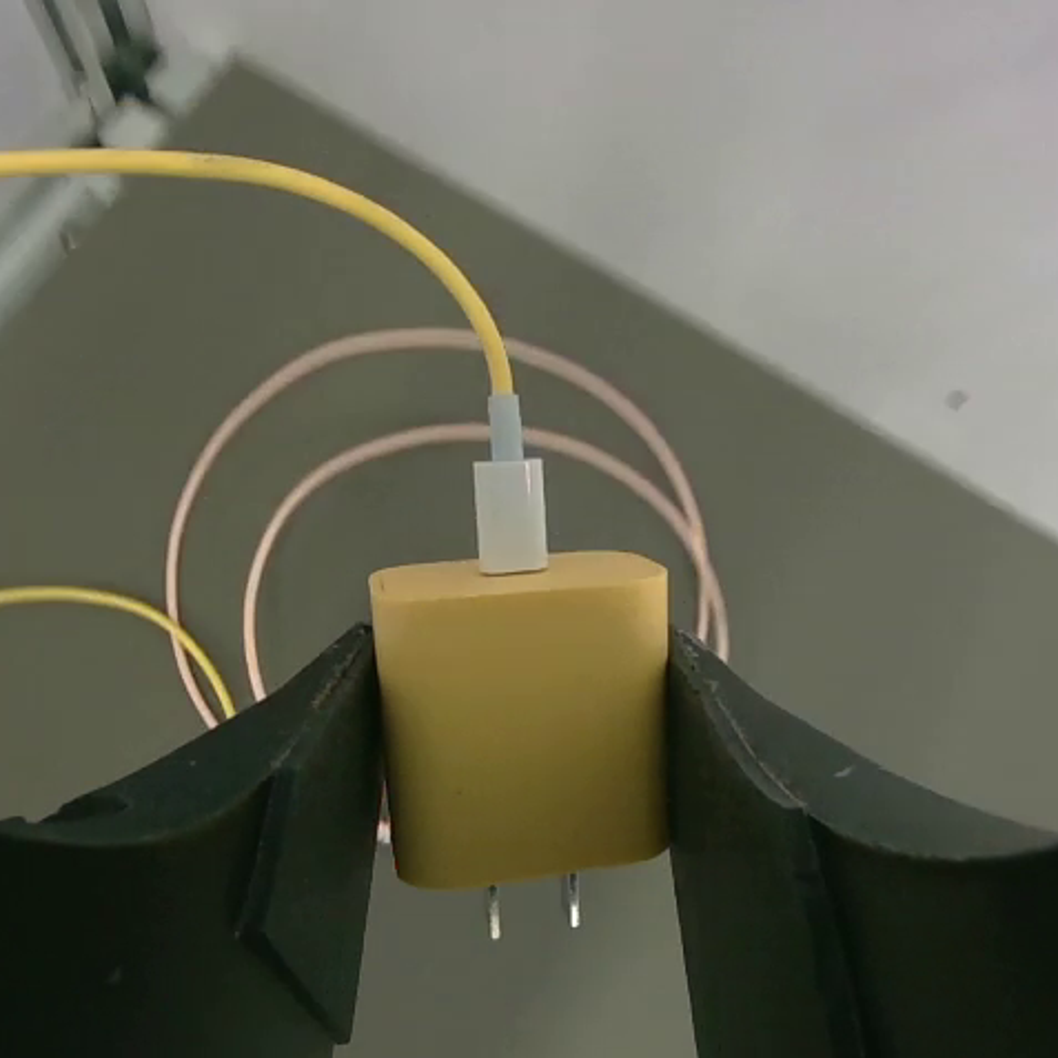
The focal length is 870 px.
How broad is the yellow plug?
approx. 38mm
